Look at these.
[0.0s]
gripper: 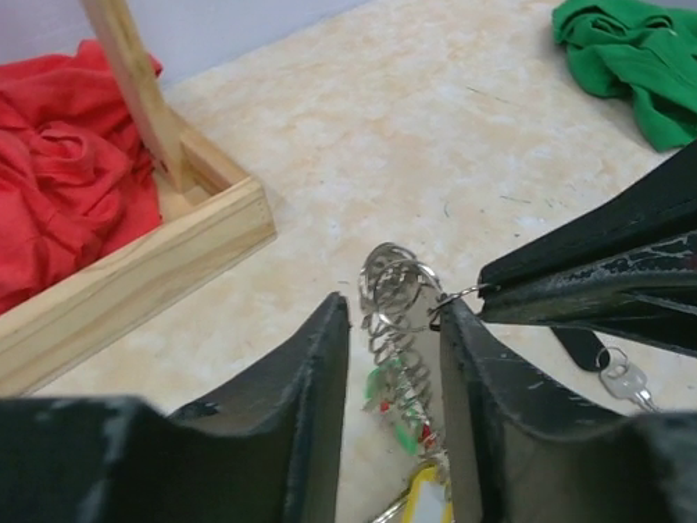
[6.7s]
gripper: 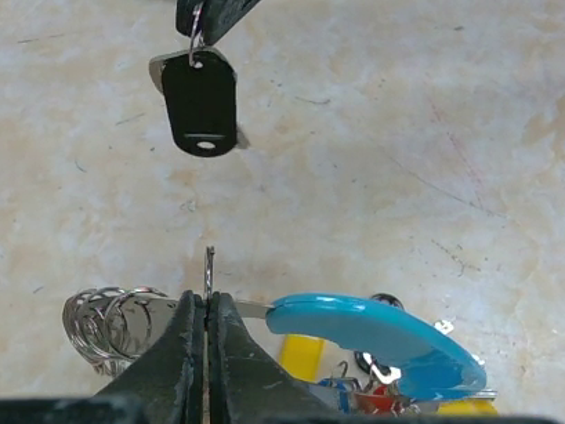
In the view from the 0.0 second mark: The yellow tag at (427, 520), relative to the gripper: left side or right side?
Right
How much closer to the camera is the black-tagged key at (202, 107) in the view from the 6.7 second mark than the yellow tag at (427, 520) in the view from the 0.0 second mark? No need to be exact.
11 centimeters
